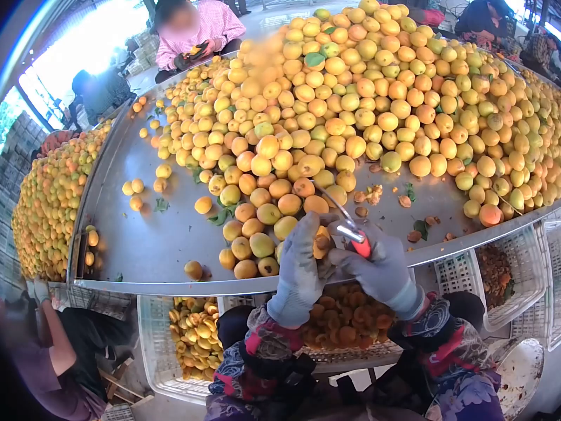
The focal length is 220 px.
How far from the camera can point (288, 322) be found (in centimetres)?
25.4

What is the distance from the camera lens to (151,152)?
699mm

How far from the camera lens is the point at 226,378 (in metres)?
0.236

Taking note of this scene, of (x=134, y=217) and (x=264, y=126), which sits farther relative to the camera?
(x=134, y=217)

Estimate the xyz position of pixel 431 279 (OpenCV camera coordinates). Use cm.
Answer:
(56.4, 26.5, 63.9)

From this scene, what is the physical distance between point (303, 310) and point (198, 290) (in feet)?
0.692

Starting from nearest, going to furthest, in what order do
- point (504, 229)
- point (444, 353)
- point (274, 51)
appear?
point (444, 353), point (504, 229), point (274, 51)

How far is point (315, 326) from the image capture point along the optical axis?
1.982 feet

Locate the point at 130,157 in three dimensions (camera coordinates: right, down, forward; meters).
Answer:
(-0.639, -0.218, 0.731)

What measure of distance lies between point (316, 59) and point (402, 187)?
362 millimetres

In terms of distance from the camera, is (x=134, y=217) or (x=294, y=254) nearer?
(x=294, y=254)

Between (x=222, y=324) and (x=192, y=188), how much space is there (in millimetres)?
352

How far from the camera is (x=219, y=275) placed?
43.6 centimetres

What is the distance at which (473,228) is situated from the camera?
327 millimetres

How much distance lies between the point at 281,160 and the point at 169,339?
77.8 centimetres

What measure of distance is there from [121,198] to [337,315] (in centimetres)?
85.1

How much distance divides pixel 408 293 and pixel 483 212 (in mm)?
288

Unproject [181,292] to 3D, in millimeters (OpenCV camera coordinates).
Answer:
(-195, 155, 364)

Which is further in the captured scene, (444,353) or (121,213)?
(121,213)

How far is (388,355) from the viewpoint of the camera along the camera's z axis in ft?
1.271

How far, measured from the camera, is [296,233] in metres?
0.265

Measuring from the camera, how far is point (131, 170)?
69.2cm

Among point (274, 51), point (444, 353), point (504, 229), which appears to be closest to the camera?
point (444, 353)
